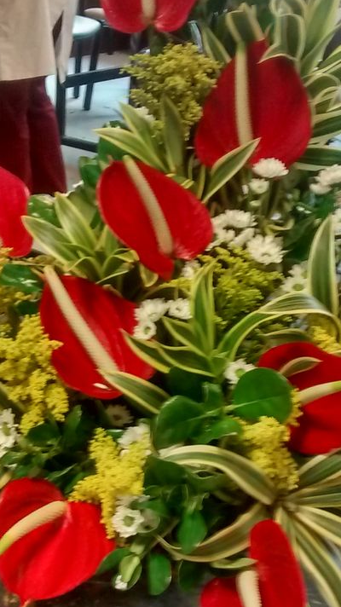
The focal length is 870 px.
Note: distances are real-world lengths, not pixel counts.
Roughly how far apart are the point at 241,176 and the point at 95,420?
0.25m

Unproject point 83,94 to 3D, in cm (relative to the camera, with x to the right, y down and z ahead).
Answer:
(-49, -116, 492)

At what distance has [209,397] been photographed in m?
0.67

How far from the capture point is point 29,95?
9.08 ft

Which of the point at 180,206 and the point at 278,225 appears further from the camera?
the point at 278,225

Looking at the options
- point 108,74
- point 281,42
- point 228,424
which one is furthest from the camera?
point 108,74

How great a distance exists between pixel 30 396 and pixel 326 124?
0.35 meters

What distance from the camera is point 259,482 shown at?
25.6 inches

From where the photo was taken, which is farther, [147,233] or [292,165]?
[292,165]

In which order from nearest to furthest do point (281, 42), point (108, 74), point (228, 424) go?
point (228, 424) < point (281, 42) < point (108, 74)

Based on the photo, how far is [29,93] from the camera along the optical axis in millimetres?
2759

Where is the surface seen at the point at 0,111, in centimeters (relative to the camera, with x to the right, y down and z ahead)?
(-51, -58, 267)

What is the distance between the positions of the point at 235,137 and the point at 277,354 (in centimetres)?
19

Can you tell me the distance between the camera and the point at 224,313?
0.73 m

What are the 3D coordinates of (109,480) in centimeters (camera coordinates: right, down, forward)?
(-5, 13, 64)

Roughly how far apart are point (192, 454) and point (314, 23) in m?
0.40

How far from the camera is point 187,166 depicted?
2.59ft

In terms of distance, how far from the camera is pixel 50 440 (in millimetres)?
700

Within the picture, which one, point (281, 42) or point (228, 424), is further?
point (281, 42)

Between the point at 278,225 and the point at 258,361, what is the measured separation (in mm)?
164

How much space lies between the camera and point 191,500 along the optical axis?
25.5 inches

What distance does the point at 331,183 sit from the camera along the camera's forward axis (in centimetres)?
76

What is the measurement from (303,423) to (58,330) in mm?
202
